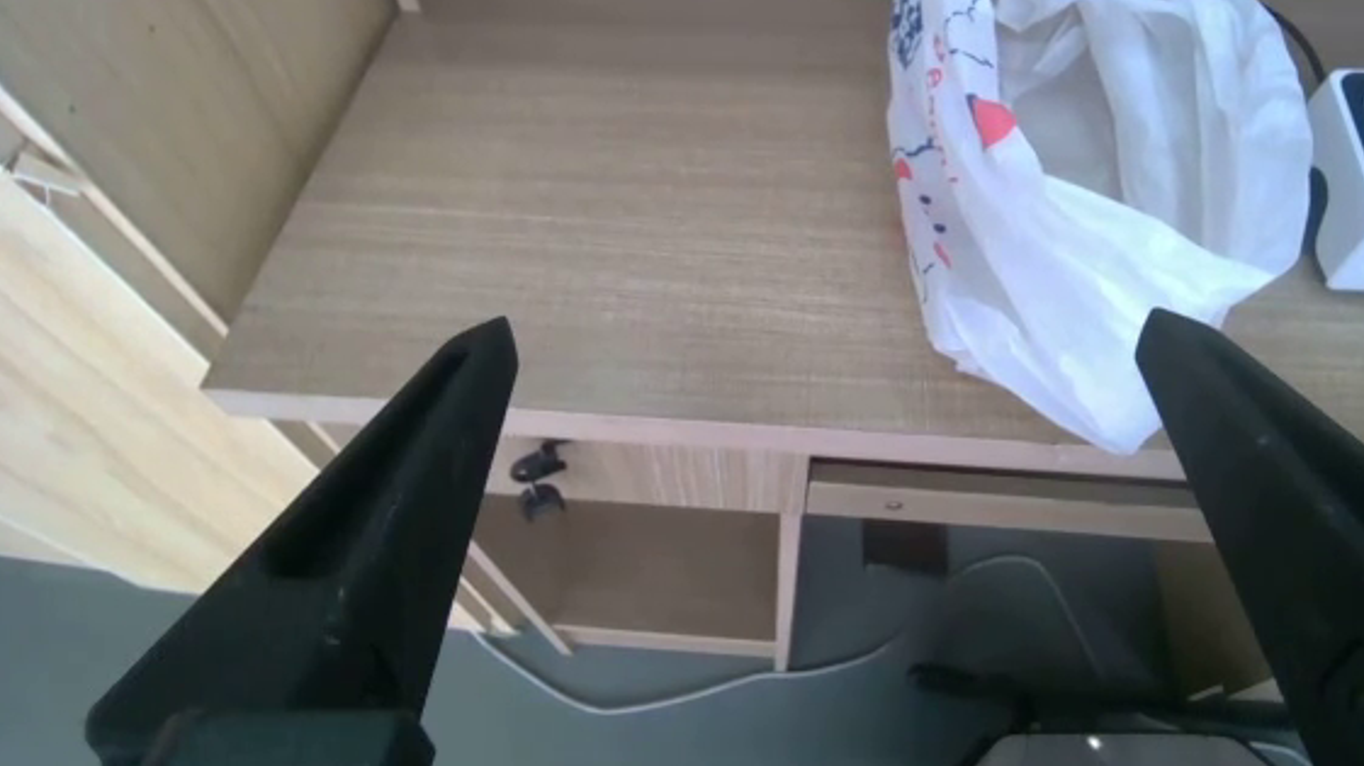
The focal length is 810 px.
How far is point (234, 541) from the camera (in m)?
0.760
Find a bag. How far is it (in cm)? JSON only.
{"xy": [1102, 127], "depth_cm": 48.8}
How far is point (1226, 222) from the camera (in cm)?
36.2
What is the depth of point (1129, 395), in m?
0.333
